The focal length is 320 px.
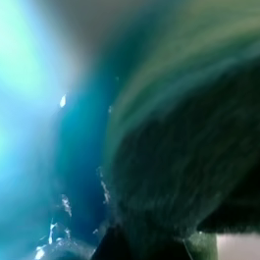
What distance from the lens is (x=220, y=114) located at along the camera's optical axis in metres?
0.092

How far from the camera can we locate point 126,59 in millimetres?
84

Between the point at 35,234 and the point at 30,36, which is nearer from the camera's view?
the point at 30,36

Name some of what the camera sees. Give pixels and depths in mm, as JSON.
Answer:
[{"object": "green-and-yellow sponge", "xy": [241, 130], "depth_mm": 94}]

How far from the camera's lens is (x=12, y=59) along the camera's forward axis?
6.6cm

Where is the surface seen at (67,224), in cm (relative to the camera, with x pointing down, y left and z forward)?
(3.0, 2.0, 10.2)

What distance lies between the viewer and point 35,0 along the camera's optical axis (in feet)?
0.208

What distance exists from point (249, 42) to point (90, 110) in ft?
0.159

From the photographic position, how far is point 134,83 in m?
0.088

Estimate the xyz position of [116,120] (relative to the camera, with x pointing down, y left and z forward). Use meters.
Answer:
(-0.003, 0.004, 0.091)

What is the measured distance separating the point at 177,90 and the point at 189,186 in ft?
0.087

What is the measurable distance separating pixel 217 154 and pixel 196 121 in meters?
0.012

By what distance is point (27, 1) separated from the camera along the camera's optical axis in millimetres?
63

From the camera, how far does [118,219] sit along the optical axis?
0.086 metres

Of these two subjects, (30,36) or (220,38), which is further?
(220,38)

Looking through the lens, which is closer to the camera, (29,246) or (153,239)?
(153,239)

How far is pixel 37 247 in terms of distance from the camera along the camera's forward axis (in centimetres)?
10.4

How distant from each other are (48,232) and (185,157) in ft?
0.162
